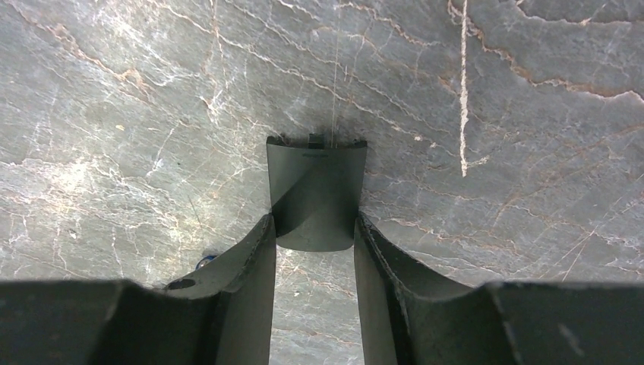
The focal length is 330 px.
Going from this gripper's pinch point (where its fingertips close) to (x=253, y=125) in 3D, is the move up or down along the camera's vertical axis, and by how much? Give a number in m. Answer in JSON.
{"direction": "up", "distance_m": 0.039}

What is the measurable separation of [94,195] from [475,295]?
0.531 ft

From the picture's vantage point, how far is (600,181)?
0.443 ft

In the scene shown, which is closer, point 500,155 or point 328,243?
point 500,155

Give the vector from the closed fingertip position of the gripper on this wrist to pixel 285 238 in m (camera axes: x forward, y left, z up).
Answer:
(0.003, 0.014, -0.009)

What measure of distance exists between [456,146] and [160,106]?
11.2cm

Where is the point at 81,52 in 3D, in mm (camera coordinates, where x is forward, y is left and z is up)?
(110, 80, 44)

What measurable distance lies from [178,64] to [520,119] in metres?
0.123

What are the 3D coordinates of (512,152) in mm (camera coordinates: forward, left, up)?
(128, -75, 12)

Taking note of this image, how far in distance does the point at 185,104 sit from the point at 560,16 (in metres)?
0.126

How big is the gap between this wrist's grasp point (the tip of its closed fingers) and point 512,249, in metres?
0.098

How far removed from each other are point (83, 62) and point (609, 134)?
192 millimetres

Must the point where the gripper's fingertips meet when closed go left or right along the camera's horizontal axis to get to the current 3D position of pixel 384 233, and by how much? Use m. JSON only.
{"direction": "right", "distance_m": 0.032}

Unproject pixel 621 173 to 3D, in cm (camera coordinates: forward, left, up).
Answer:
(13.3, -12.3, 0.4)

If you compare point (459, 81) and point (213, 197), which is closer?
point (459, 81)

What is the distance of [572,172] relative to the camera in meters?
0.133

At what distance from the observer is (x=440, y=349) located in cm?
5.0

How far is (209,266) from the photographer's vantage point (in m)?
0.089

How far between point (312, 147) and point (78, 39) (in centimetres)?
8.6

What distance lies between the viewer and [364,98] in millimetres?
117

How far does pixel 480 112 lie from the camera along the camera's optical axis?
11.9cm

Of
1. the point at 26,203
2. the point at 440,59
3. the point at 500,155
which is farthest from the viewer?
the point at 26,203

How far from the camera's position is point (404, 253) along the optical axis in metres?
0.098

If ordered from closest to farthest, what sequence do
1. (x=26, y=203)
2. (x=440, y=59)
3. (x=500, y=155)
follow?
(x=440, y=59) → (x=500, y=155) → (x=26, y=203)

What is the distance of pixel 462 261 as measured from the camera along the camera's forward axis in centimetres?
16.6

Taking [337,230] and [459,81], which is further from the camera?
[337,230]

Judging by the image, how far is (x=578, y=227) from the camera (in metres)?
0.151
